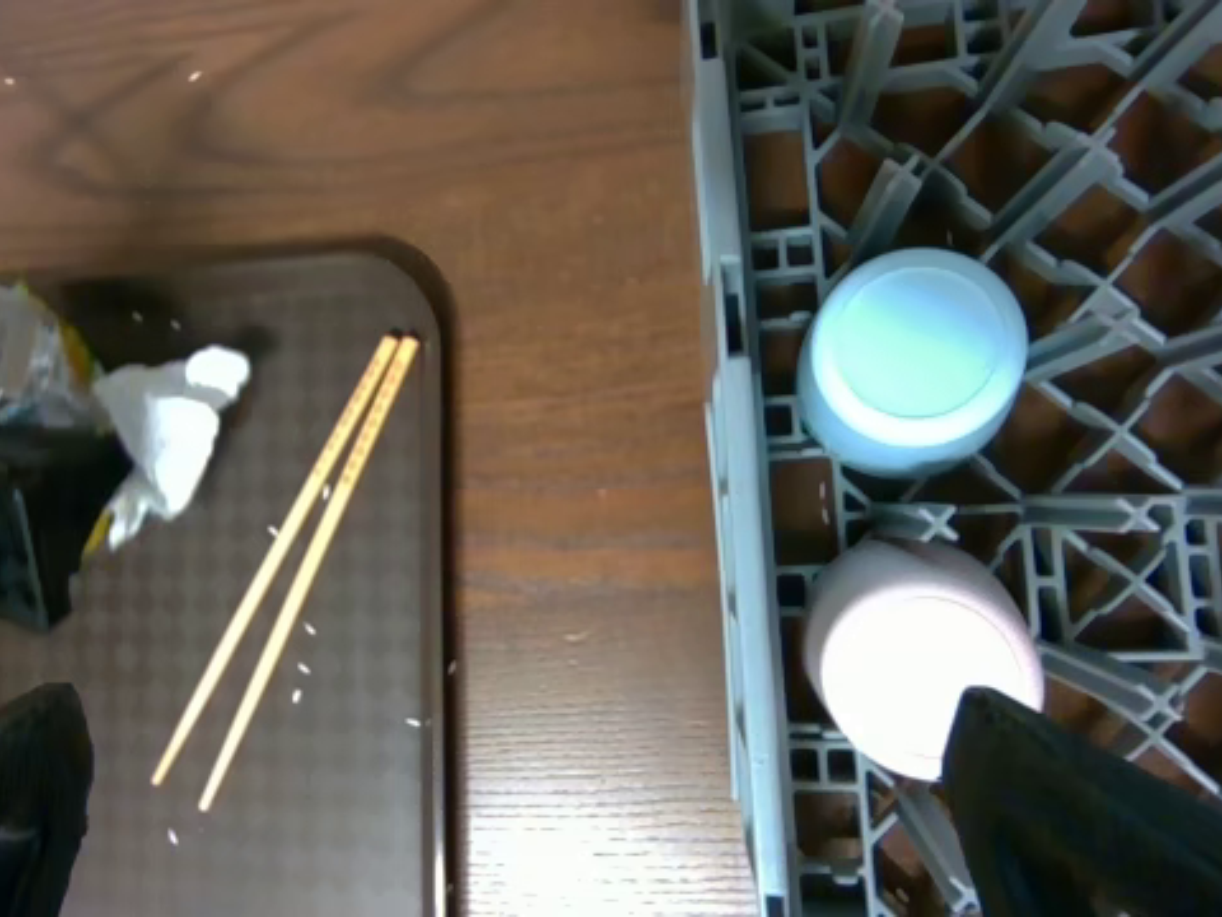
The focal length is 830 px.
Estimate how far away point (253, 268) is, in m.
0.398
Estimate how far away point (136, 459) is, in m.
0.388
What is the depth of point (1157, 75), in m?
0.294
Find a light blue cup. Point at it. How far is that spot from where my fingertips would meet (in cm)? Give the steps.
Where the fingertips would meet: pixel (527, 758), depth: about 9.5 cm
Light blue cup: pixel (912, 357), depth: about 23.0 cm
Ahead = object depth - fingertip depth = 23.0 - 9.5 = 13.5 cm
Right of the fingertips: about 10.7 cm
Down from the fingertips: about -6.2 cm
Distance = sqrt(ahead^2 + right^2 + down^2) = sqrt(13.5^2 + 10.7^2 + (-6.2)^2) = 18.3 cm
